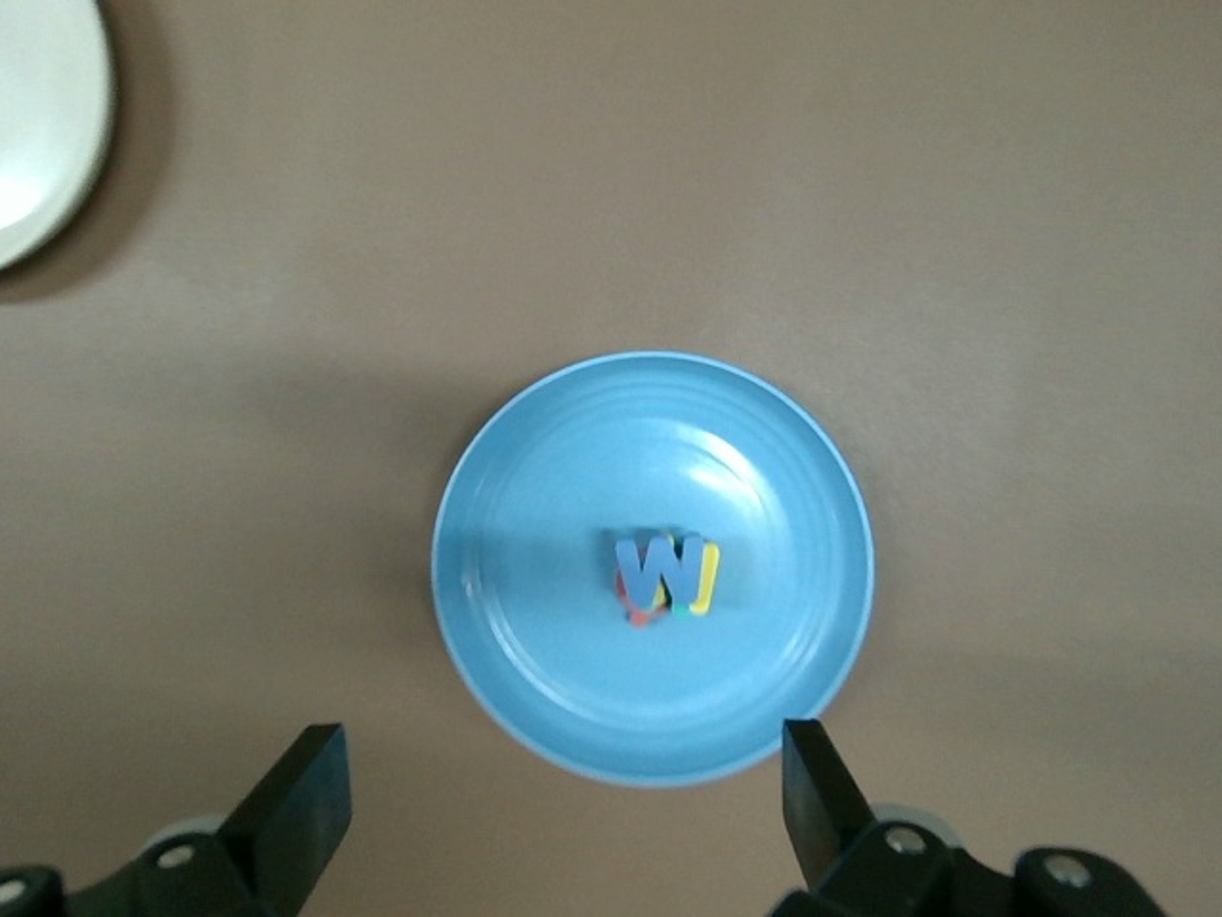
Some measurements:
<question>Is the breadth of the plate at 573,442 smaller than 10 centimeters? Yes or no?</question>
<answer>no</answer>
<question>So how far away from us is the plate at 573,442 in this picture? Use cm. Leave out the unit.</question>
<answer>34.6</answer>
